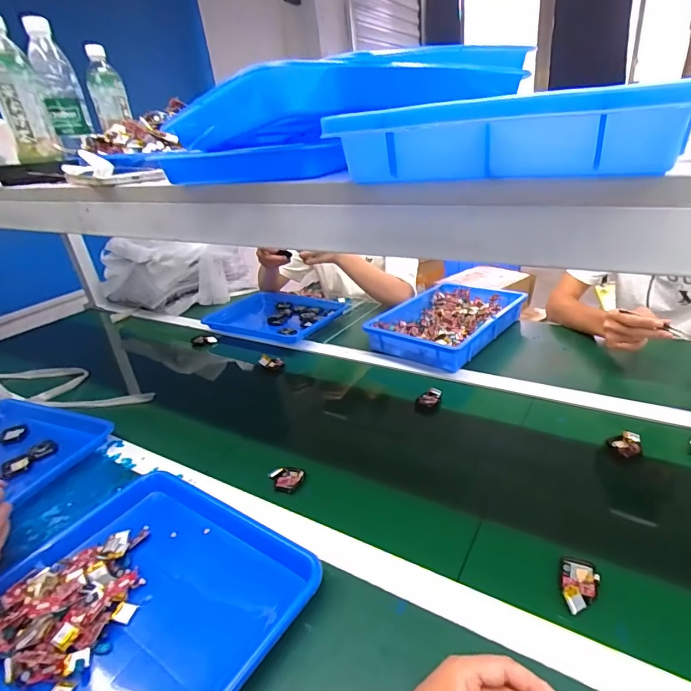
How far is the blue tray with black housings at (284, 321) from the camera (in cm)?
120.8
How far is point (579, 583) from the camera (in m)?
0.450
